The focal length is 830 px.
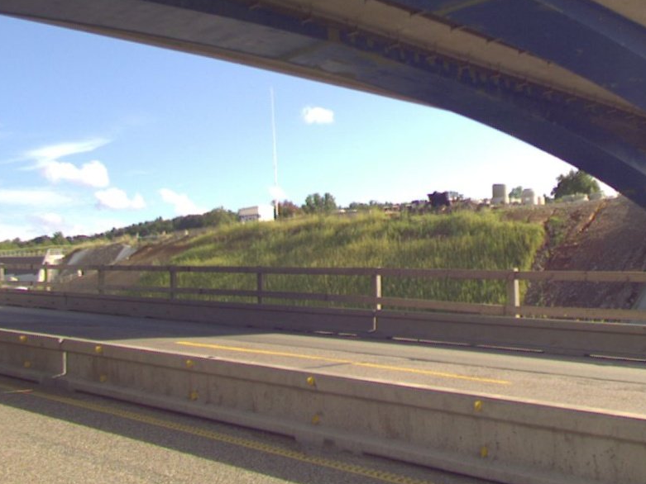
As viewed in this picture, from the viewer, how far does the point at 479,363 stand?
11174 millimetres

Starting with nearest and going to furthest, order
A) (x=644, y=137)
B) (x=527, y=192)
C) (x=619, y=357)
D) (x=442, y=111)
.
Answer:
(x=619, y=357) < (x=442, y=111) < (x=644, y=137) < (x=527, y=192)

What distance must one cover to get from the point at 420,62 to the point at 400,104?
6472mm

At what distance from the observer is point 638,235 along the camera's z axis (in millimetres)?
47418

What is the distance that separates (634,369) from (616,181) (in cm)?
2369

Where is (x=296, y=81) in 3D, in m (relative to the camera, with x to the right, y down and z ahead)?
(-0.74, -4.76, 25.17)

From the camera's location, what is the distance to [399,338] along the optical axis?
14.6m

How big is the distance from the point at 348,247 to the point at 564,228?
18259 mm

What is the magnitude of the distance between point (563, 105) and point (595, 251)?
22697 mm

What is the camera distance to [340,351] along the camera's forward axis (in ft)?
41.3

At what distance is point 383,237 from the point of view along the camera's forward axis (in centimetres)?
6349

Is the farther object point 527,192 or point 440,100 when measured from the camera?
point 527,192

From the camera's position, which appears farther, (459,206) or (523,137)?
(459,206)

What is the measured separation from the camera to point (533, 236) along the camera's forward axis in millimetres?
52465

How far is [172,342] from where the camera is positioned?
554 inches

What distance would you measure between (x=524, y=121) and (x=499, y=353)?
15668 millimetres

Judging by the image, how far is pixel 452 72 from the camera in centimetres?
2319

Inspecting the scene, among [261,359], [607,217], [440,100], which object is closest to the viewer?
[261,359]

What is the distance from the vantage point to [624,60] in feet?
67.8

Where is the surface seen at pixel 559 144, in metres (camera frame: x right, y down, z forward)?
(8.54, -3.40, 28.95)

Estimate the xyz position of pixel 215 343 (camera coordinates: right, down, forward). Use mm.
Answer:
(-1745, 1625, 13900)

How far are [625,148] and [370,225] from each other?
36887mm

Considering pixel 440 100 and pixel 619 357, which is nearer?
pixel 619 357
